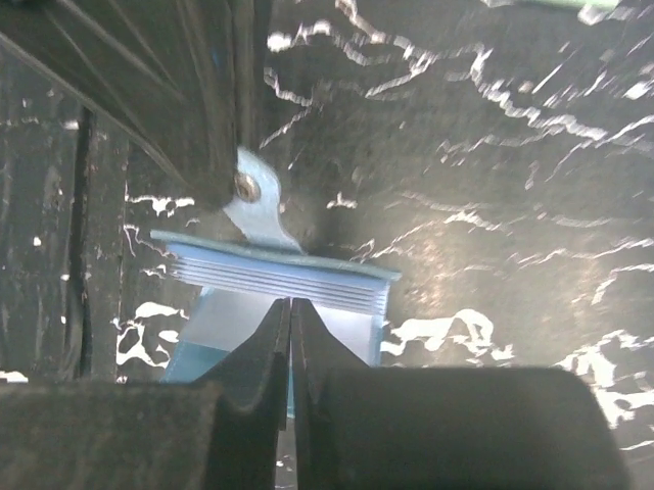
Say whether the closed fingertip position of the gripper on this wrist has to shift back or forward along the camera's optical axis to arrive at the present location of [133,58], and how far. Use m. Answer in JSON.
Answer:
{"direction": "back", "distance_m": 0.043}

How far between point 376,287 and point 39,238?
22.3 cm

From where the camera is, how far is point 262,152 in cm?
25.6

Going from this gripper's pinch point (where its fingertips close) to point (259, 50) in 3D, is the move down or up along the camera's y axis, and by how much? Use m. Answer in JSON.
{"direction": "up", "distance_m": 0.072}

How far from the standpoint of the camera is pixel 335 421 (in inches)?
1.36

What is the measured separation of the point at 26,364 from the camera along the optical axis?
0.268m

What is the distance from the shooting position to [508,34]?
0.811 ft

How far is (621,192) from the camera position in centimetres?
24.1

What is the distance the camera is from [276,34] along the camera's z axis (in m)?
0.258

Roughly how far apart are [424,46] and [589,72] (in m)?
0.087

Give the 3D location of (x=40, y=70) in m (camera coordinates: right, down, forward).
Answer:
(-0.073, -0.045, 0.108)

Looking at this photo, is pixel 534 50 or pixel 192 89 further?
pixel 534 50

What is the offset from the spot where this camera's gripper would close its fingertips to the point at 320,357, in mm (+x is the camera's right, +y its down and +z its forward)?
(11, 2, -58)

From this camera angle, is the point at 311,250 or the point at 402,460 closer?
the point at 402,460

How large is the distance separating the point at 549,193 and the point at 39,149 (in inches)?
12.01

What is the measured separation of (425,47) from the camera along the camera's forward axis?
0.251 m

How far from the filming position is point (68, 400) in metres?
0.032

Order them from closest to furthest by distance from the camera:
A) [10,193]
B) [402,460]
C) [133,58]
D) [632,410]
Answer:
1. [402,460]
2. [133,58]
3. [632,410]
4. [10,193]

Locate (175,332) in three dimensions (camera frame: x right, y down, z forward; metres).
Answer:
(-0.091, 0.052, 0.258)

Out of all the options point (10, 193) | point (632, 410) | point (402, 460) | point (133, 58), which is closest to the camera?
point (402, 460)

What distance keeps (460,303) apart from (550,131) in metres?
0.104

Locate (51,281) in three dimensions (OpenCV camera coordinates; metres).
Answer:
(-0.175, 0.023, 0.268)

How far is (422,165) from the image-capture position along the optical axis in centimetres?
24.9

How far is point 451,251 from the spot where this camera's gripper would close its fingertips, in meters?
0.127

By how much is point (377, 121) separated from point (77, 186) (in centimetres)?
18.9

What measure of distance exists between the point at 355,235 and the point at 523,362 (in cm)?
11.3

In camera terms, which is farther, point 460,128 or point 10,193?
point 10,193
